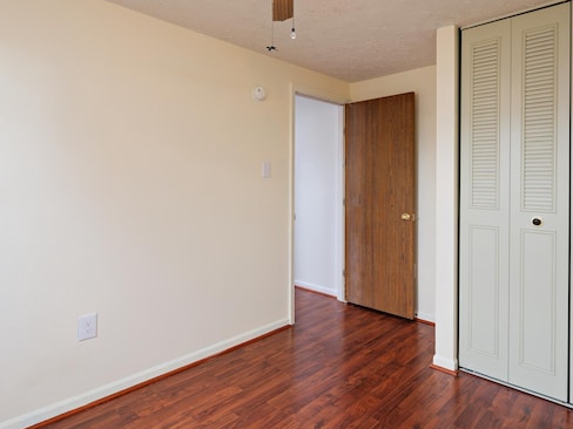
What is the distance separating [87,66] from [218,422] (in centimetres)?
206

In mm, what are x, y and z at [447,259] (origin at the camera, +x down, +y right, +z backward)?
(304, 1089, -2451)

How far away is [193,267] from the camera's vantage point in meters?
2.64

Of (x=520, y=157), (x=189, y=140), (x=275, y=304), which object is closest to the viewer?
(x=520, y=157)

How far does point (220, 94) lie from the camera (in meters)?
2.73

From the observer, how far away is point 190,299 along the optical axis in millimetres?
2639

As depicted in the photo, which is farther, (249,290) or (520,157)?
(249,290)

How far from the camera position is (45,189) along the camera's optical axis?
2.02 m

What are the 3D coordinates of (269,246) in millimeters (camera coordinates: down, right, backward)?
(269, -136, -3135)

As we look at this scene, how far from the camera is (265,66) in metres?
3.01

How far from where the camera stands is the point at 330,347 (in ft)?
9.42

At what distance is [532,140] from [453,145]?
44cm

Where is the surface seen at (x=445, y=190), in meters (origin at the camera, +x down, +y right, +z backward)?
(-0.16, 1.07, -2.44)

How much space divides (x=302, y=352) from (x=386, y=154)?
1913mm

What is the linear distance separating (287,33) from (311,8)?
1.29 feet

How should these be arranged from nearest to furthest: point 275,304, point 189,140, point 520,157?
point 520,157
point 189,140
point 275,304

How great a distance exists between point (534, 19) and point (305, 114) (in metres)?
2.53

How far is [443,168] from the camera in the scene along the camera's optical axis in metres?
2.44

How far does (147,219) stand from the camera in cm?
239

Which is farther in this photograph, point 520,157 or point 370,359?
point 370,359

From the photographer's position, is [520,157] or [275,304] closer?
[520,157]

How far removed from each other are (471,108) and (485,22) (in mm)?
526

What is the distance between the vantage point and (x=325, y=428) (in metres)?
1.92
